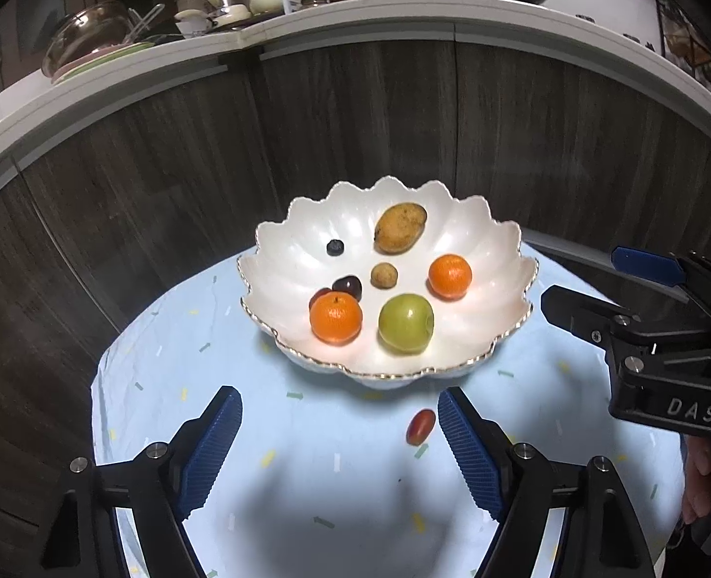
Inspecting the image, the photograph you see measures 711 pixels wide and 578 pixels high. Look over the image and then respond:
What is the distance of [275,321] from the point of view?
254mm

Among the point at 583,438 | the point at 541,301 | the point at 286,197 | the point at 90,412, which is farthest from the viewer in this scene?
the point at 286,197

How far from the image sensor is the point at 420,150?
0.461 m

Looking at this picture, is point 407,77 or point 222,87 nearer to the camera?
point 407,77

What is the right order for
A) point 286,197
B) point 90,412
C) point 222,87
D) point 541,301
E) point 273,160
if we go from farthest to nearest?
point 286,197 → point 273,160 → point 222,87 → point 90,412 → point 541,301

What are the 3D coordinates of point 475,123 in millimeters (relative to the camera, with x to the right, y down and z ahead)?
(187, -258, 389)

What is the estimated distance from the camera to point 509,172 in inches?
16.52

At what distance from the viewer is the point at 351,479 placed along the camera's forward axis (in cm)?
18.9

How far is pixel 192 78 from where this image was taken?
352mm

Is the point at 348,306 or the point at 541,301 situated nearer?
the point at 541,301

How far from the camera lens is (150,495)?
47 millimetres

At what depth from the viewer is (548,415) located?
0.202 m

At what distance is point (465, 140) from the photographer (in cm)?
41.7

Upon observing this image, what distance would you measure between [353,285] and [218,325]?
156 mm

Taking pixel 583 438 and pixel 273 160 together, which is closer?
pixel 583 438

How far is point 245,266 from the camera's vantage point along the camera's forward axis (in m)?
0.273

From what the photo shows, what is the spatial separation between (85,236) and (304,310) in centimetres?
31.7

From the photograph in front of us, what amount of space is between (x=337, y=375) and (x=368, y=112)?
1.384 ft

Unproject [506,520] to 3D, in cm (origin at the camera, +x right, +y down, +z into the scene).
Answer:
(3.6, 5.1, 4.7)

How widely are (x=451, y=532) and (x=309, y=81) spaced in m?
0.623

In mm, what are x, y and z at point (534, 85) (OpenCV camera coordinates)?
(262, -298, 304)

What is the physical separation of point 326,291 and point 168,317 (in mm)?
208

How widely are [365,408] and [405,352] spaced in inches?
2.40
